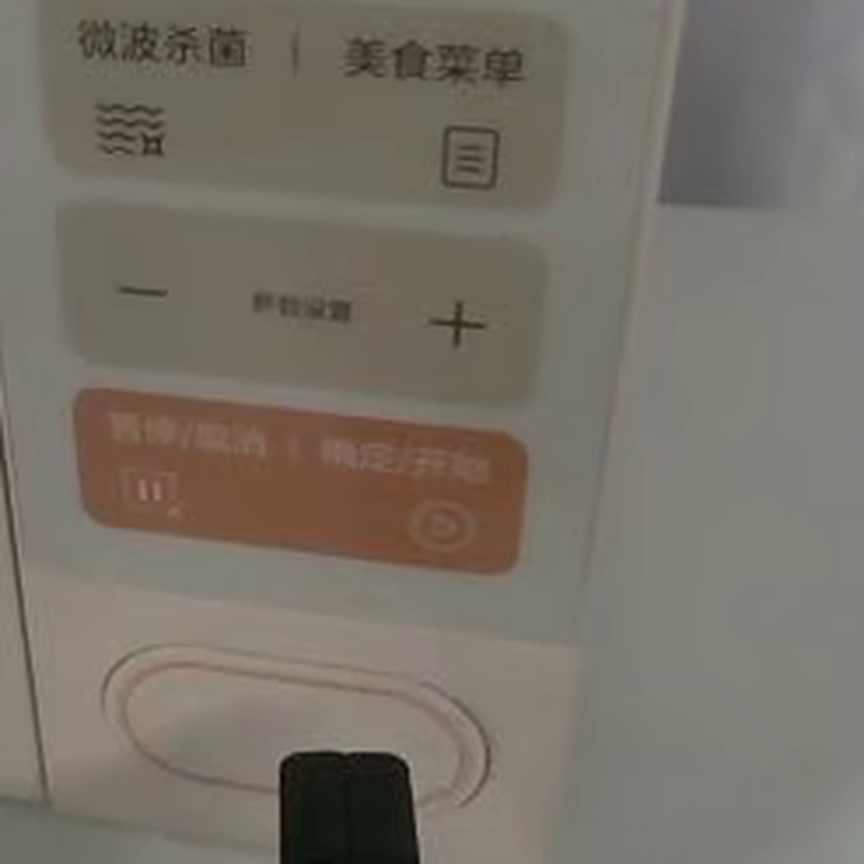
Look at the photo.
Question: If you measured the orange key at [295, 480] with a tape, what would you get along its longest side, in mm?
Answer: roughly 59 mm

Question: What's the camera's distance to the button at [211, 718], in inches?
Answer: roughly 8.1 in

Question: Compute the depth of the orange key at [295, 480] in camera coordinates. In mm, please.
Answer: roughly 180 mm

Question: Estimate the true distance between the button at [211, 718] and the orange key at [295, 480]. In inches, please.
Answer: roughly 1.9 in

